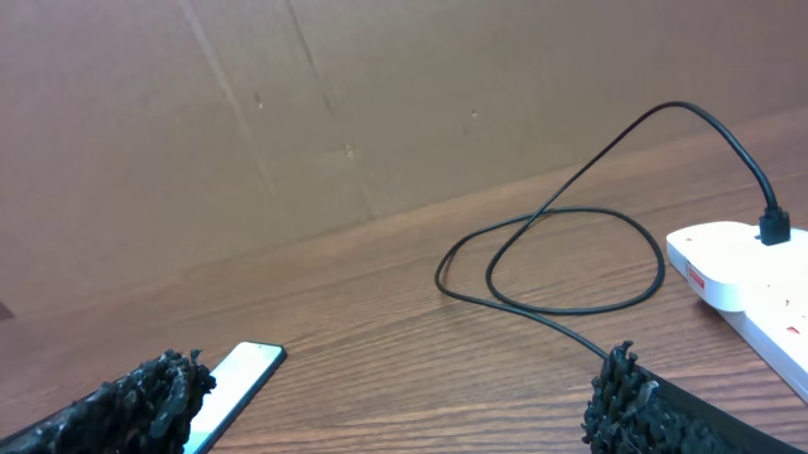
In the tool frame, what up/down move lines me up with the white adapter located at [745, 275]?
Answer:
down by 6.2 centimetres
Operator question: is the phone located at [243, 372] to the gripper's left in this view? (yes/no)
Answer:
yes
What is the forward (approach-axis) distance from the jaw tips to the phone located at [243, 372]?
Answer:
23.8 centimetres
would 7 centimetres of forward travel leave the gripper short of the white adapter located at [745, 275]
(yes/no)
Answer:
yes
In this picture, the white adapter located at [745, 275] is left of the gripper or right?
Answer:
right
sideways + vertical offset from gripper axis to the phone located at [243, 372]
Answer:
left by 16.0 centimetres and down by 23.3 centimetres
